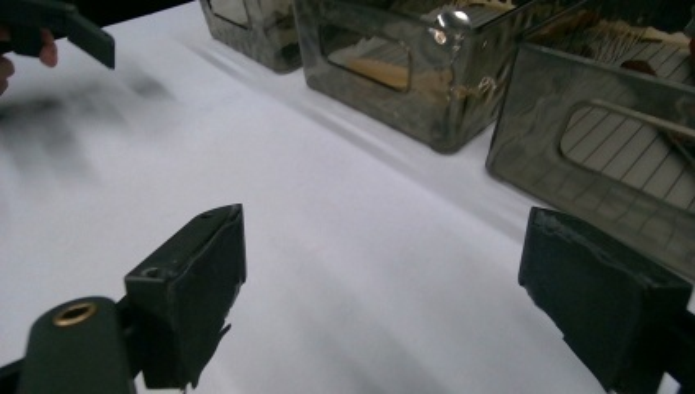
Operator: Can you estimate how far the bins at column 430, row 107 is from pixel column 276, row 256?
Robot: 0.122 m
Operator: Camera-wise, pixel column 110, row 207 or pixel column 530, row 56, which is closer?
Robot: pixel column 530, row 56
Operator: What's the range from the camera to the bins at column 430, row 107?
Robot: 0.210 m
Operator: I'm wondering how far pixel column 61, row 89 is from pixel column 110, row 207.
Robot: 0.214 m
Operator: How far away does pixel column 61, row 89 sit from the point where this was shot?
Robot: 0.343 m
